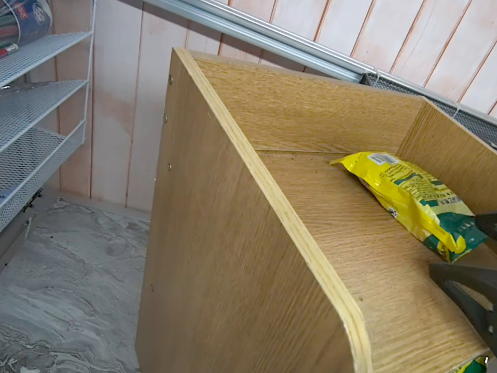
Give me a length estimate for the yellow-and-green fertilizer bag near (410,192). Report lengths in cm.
Best guess, 12.9 centimetres.
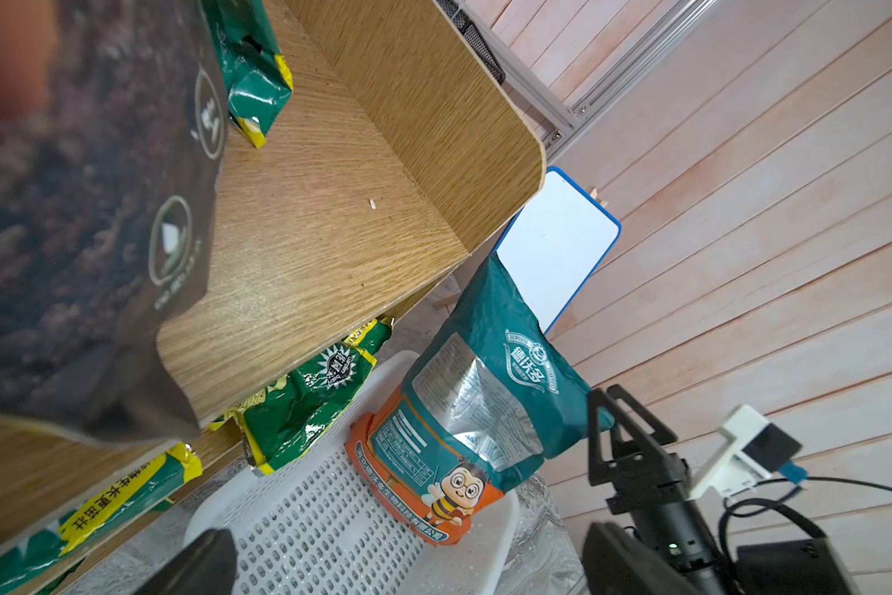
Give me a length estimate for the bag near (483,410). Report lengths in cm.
Best guess, 26.8 centimetres.
